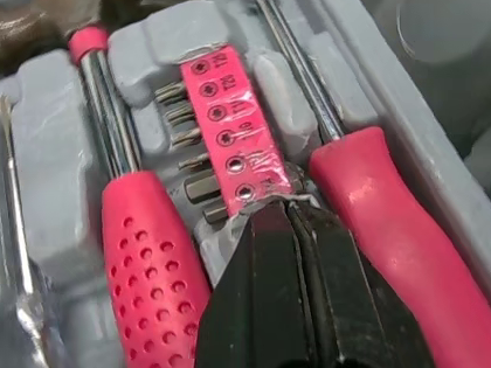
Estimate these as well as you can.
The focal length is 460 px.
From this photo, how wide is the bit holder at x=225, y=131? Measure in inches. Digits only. 0.6
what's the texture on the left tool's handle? It's covered in rows of small round dimples.
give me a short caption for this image A black gripper over a grey tray of pinkish-red hand tools and driver bits.
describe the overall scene Close-up of hand tools sitting in a molded grey plastic tray. Two tools with pinkish-red handles and metal shafts lie on either side of a pinkish-red strip holding metal driver bits. A black gripper reaches in from the bottom of the frame.
